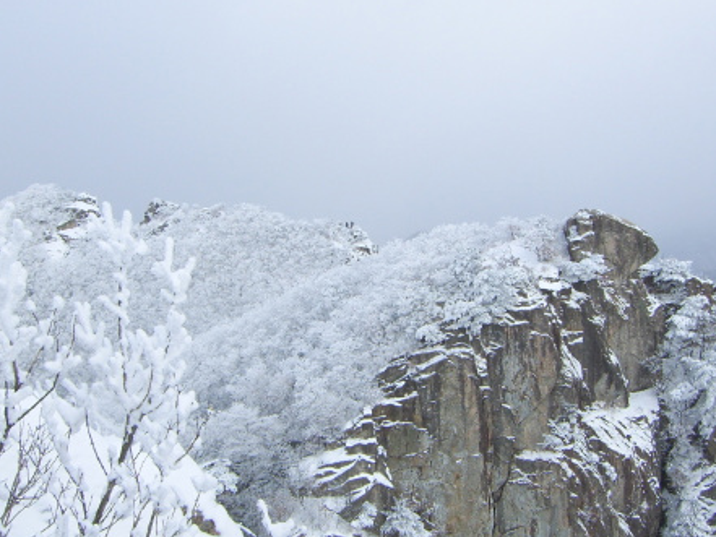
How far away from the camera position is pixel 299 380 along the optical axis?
36397 millimetres

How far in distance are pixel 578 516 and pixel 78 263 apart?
167 feet

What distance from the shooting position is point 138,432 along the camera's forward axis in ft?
25.1

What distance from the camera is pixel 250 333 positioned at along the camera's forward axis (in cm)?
4515

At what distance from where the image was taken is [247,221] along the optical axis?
72607 millimetres

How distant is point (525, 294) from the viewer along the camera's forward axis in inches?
1555

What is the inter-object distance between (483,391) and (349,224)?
36.8 meters

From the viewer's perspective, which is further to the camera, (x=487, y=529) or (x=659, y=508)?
(x=659, y=508)

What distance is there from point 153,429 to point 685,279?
47.0 metres

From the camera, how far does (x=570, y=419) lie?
3816 cm

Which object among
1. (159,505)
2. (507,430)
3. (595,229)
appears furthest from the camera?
(595,229)

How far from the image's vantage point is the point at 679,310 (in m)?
46.1

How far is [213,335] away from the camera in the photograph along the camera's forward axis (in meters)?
47.5

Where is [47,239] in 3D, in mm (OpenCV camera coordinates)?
(-33061, -3130, 76421)

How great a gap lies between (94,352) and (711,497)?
42.0m

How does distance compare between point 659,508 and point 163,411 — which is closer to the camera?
point 163,411

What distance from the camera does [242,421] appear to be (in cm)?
3495

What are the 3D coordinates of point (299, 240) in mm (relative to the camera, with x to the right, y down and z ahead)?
(-5454, -2590, 66502)

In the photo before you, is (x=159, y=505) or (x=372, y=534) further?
(x=372, y=534)

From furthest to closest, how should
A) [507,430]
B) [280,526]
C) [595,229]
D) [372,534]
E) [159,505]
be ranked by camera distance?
1. [595,229]
2. [507,430]
3. [372,534]
4. [280,526]
5. [159,505]

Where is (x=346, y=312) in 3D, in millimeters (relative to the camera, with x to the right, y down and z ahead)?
(-643, 2543, 41199)

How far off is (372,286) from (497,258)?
795 cm

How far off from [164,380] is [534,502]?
1229 inches
